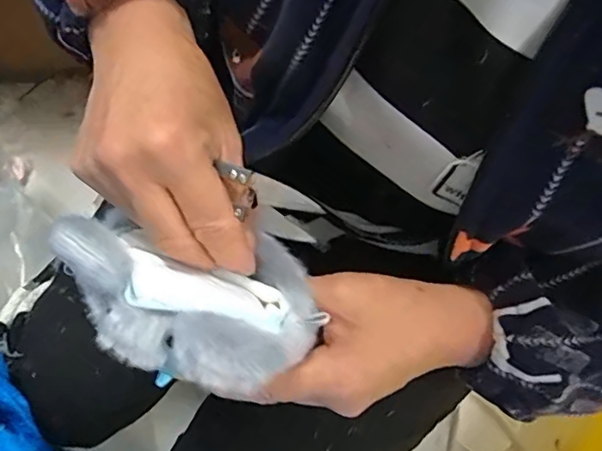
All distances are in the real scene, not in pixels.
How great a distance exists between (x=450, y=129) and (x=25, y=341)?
0.320 m

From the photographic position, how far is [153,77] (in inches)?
9.02

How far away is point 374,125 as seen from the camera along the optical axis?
27.0 cm

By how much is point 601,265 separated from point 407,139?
4.67 inches

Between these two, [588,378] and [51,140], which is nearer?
[588,378]

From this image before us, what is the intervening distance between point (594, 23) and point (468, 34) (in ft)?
0.145

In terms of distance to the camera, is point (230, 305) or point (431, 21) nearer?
point (431, 21)

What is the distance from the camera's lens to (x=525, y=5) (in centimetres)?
20.5

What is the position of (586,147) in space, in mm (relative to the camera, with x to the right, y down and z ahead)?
(111, -30, 210)

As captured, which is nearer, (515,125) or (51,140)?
(515,125)

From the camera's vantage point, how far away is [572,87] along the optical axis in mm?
202

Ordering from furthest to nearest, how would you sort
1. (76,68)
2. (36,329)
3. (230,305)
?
(76,68) → (36,329) → (230,305)

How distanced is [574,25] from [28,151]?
2.692ft

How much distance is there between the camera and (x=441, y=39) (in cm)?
22.1

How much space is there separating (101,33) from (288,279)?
0.476ft

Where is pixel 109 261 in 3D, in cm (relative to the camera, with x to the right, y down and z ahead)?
(-8.3, 1.6, 23.7)

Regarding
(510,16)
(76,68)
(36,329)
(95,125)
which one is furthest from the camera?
(76,68)

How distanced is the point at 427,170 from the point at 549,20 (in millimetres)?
86

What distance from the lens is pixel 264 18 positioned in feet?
0.850

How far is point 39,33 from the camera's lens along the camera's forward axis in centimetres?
76.0

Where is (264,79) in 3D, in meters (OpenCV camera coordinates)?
(-0.018, -0.074, 0.275)

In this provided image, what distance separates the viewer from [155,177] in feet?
0.713

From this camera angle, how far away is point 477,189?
0.236m
